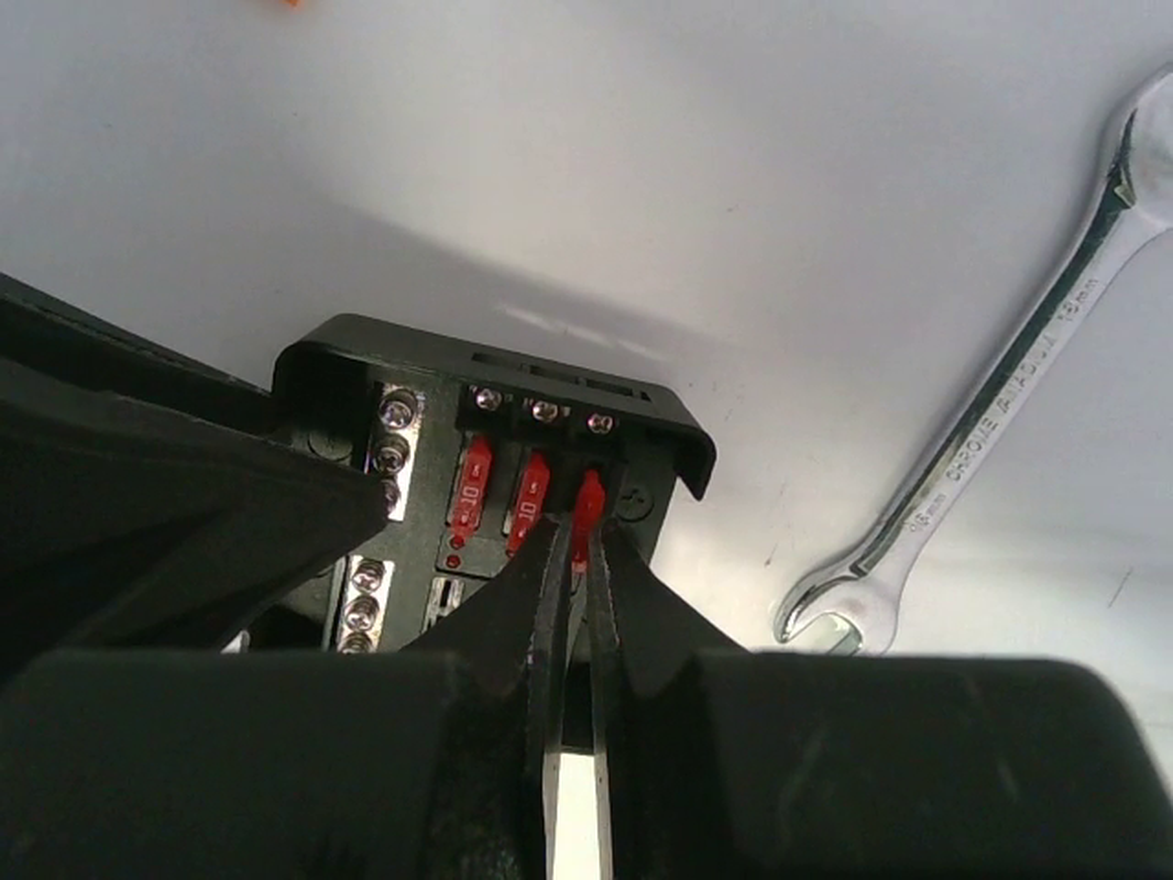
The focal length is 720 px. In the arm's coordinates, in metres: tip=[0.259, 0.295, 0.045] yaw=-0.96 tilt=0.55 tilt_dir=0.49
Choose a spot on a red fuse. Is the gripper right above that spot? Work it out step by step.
Red fuse: pixel (536, 477)
Where the gripper would land: (560, 474)
Error right in the picture ≈ -0.006 m
Error up in the picture ≈ 0.011 m
Picture right, in the arm's axes = (cos(yaw), sin(yaw)) = (cos(-0.96), sin(-0.96)) = (0.574, -0.819)
Picture up, in the arm's axes = (-sin(yaw), cos(yaw)) = (0.819, 0.574)
Move = error right × picture right + error up × picture up = -0.006 × (0.574, -0.819) + 0.011 × (0.819, 0.574) = (0.006, 0.011) m
New position = tip + move = (0.259, 0.295) + (0.006, 0.011) = (0.265, 0.306) m
Length of the move = √(0.006² + 0.011²) = 0.013 m
Lined up (within 0.02 m)? 0.013 < 0.02, so yes
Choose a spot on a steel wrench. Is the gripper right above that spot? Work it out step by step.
Steel wrench: pixel (856, 587)
Where the gripper would land: (560, 474)
Error right in the picture ≈ 0.079 m
Error up in the picture ≈ -0.033 m
Picture right, in the arm's axes = (cos(yaw), sin(yaw)) = (cos(-0.96), sin(-0.96)) = (0.574, -0.819)
Picture up, in the arm's axes = (-sin(yaw), cos(yaw)) = (0.819, 0.574)
Move = error right × picture right + error up × picture up = 0.079 × (0.574, -0.819) + (-0.033) × (0.819, 0.574) = (0.018, -0.084) m
New position = tip + move = (0.259, 0.295) + (0.018, -0.084) = (0.277, 0.211) m
Length of the move = √(0.018² + (-0.084)²) = 0.086 m
Lined up (within 0.02 m)? 0.086 ≥ 0.02, so no
